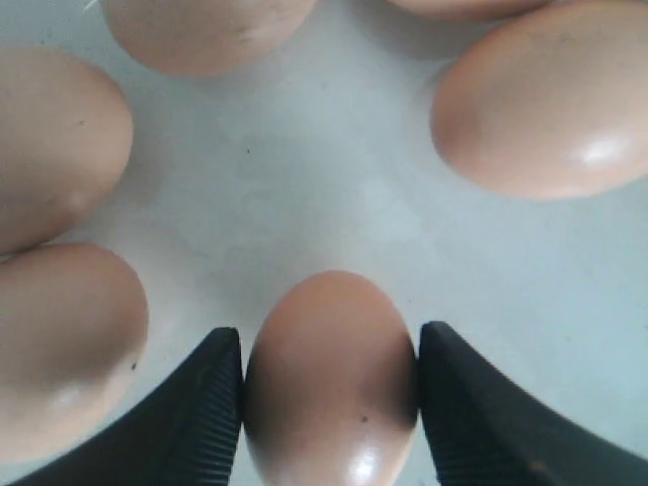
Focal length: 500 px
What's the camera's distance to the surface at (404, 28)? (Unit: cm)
13.7 cm.

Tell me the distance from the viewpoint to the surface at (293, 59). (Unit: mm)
138 mm.

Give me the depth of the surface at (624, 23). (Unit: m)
0.100 m.

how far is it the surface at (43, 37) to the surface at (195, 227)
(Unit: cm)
6.5 cm.

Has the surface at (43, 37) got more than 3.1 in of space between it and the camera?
Yes.

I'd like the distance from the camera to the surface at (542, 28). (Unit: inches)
3.9 in.

